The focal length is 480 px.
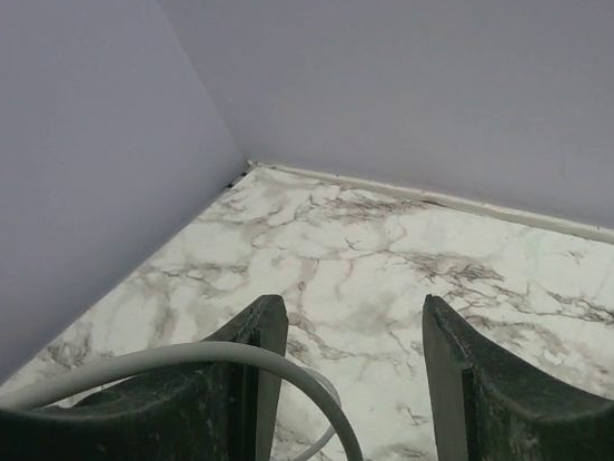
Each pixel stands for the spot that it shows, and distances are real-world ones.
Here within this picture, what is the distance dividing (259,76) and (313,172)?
0.150m

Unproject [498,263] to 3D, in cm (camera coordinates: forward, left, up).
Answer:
(43.0, -17.9, -3.0)

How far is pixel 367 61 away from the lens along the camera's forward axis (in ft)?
1.592

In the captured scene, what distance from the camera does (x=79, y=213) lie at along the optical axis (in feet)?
2.160

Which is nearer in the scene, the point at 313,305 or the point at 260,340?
the point at 260,340

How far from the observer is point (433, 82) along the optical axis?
44.4cm

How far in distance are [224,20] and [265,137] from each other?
0.175 metres

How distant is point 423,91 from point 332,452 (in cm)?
33.2

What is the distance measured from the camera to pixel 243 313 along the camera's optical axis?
12.9 centimetres

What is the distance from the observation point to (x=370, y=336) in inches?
16.76

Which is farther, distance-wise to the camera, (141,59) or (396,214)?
(141,59)

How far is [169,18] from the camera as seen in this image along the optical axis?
677mm

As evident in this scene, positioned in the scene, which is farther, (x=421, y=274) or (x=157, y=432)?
(x=421, y=274)

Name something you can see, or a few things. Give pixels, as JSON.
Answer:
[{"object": "thin grey cable", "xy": [230, 353]}]

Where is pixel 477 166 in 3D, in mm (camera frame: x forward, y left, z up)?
(478, -175, 66)

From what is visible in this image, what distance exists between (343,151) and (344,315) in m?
0.246

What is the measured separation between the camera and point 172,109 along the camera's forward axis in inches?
28.14

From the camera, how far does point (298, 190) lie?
658mm
